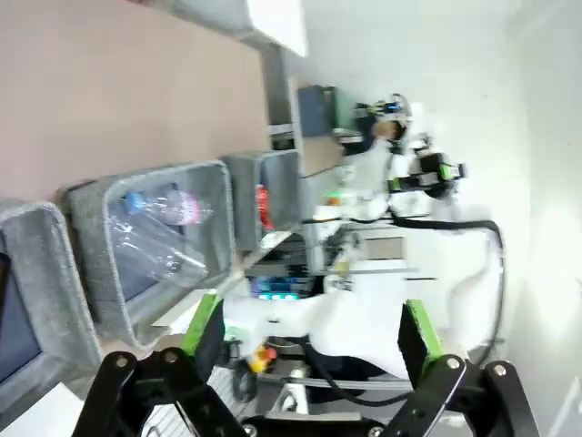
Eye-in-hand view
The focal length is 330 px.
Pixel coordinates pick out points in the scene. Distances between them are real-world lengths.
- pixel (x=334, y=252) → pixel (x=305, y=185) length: 0.63 meters
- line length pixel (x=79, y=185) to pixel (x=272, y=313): 0.68 meters
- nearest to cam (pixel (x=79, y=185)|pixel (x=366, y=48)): pixel (x=79, y=185)
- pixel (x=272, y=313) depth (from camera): 0.93 meters
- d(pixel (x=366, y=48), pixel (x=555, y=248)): 2.48 meters
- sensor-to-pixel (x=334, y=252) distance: 2.23 meters
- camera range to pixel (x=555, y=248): 2.09 meters
